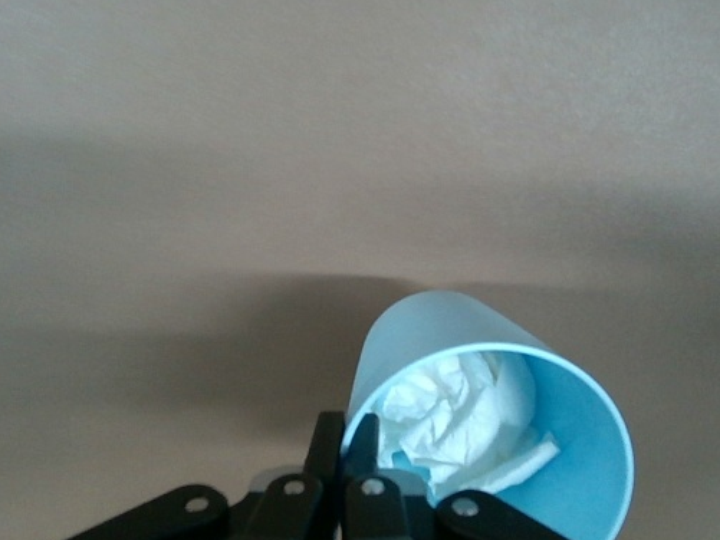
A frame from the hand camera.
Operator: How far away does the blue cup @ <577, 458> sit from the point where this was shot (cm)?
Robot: 16.7 cm
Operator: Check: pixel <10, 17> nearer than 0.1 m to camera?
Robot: No
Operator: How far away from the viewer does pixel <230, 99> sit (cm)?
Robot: 20.8 cm
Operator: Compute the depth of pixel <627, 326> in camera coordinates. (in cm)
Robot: 24.4 cm
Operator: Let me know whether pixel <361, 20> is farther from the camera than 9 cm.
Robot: Yes
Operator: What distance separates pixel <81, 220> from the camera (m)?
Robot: 0.216 m
